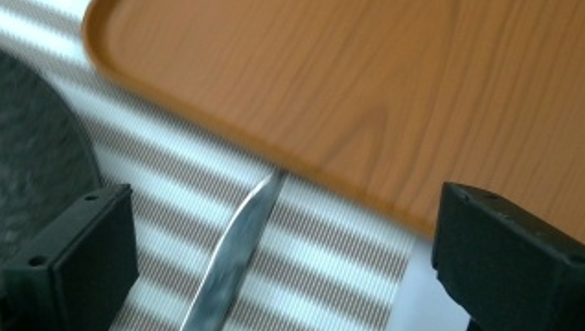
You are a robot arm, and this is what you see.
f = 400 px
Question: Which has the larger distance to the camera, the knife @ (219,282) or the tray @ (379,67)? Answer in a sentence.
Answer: Looking at the knife @ (219,282) and the tray @ (379,67), the one further back is the tray.

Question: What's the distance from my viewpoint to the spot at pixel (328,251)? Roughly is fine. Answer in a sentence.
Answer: From where the picture was taken, the spot at pixel (328,251) is about 18 cm away.

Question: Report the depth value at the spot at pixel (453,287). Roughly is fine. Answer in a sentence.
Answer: Looking through the camera, the spot at pixel (453,287) is about 10 cm away.

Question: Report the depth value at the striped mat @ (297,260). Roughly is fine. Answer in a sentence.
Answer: The camera is separated from the striped mat @ (297,260) by 18 cm.

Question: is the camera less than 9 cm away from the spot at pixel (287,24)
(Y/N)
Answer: N

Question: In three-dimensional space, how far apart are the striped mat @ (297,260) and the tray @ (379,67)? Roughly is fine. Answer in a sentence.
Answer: In the real scene, the striped mat @ (297,260) and the tray @ (379,67) are separated by 10 cm, point to point.

